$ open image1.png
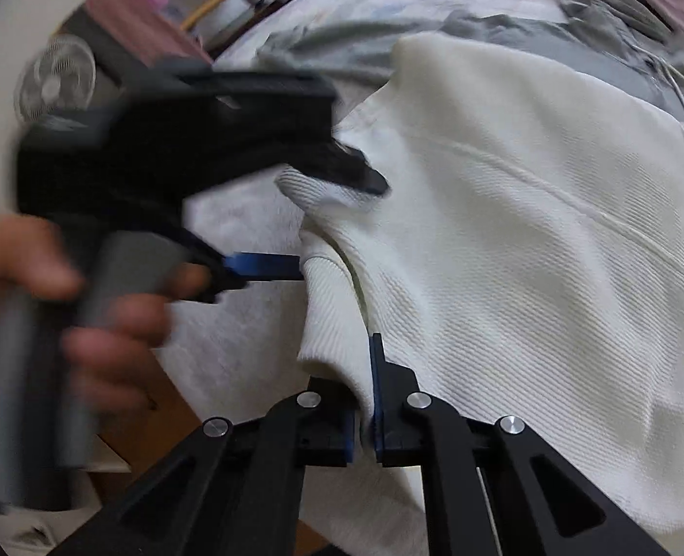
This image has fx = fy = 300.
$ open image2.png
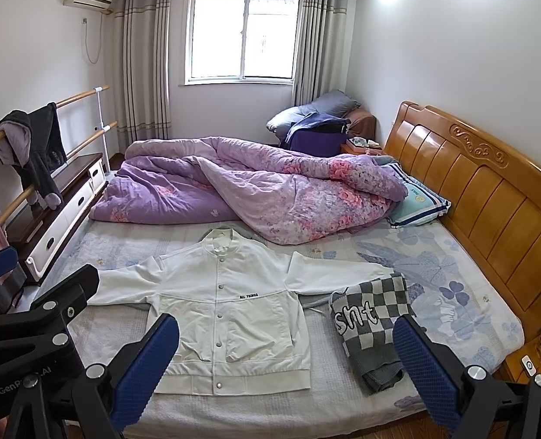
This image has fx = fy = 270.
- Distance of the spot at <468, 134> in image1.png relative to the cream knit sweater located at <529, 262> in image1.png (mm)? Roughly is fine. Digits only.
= 99
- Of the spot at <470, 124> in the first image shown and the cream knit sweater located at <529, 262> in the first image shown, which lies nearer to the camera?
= cream knit sweater located at <529, 262> in the first image shown
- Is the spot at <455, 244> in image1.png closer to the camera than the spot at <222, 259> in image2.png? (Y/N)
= Y.
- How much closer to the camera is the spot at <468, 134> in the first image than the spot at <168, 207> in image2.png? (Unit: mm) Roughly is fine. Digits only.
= 1000
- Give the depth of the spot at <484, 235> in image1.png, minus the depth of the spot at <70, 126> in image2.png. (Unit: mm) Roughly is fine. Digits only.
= -1770
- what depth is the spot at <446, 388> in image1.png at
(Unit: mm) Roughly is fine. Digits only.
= 134
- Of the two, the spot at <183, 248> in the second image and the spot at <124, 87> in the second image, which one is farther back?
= spot at <124, 87> in the second image
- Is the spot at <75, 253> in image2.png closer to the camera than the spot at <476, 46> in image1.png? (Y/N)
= N.
